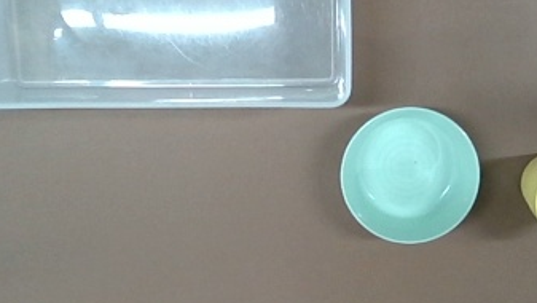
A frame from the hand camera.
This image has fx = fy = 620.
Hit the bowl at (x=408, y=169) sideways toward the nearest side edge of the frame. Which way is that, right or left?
Right
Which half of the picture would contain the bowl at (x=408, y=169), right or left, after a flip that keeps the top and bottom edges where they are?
Left
